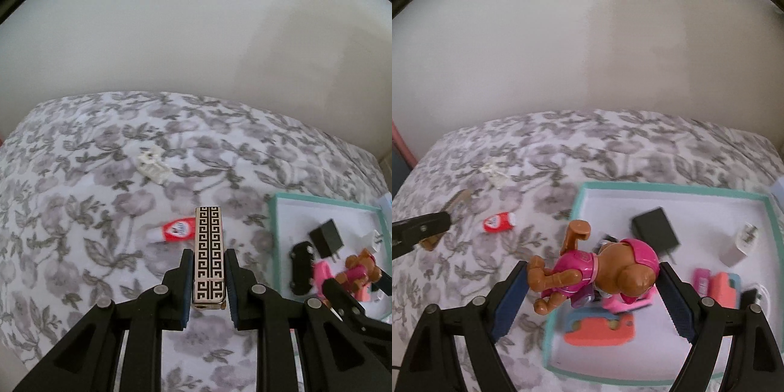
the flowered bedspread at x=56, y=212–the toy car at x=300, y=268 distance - 15.0 inches.
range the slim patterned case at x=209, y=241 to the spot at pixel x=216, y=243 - 0.2 inches.
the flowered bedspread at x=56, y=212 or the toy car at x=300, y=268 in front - The toy car.
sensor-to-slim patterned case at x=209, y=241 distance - 4.5 inches.
